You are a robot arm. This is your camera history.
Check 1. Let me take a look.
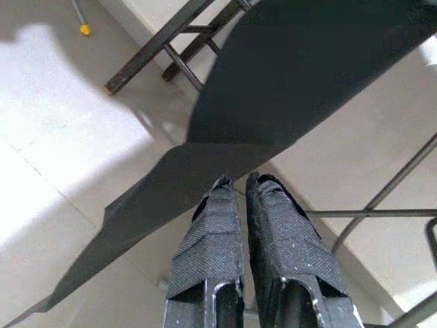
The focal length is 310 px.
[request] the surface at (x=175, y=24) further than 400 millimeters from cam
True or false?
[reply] True.
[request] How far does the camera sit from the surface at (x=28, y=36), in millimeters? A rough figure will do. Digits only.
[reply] 809
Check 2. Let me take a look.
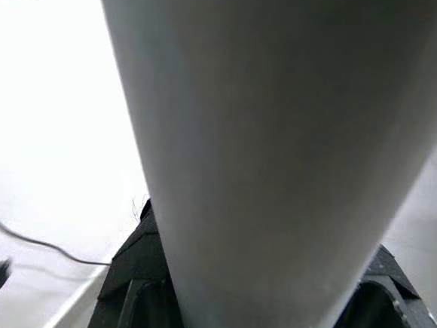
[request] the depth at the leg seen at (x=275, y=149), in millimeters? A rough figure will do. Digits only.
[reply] 53
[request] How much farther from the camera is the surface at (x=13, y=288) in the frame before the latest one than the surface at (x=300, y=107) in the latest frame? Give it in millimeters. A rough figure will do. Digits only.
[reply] 492
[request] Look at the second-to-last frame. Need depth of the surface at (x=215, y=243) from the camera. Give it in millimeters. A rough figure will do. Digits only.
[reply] 65
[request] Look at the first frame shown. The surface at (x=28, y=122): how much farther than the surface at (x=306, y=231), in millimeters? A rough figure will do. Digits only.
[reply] 635
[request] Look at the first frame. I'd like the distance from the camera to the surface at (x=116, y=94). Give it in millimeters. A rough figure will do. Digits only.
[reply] 925
